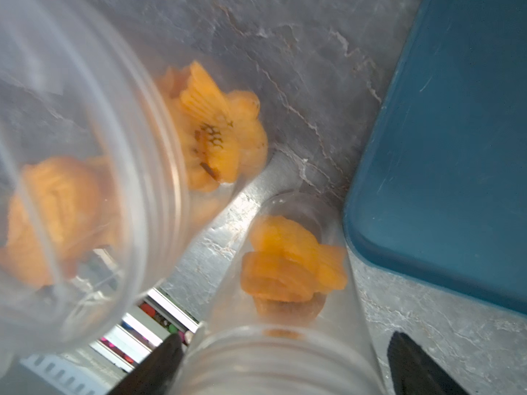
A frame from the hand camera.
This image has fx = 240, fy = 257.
### Where is the blue tray at (500, 150) vertically relative to where my hand is pointing, in the wrist camera image?
a) up: 0.05 m b) down: 0.05 m
a

### The gripper needs to line up with the blue tray at (500, 150); what side-to-side move does that take?
a) left: 0.12 m b) right: 0.12 m
b

### Give the along-axis distance from the fingertip plane to the blue tray at (500, 150).
a) 0.05 m b) 0.08 m
b

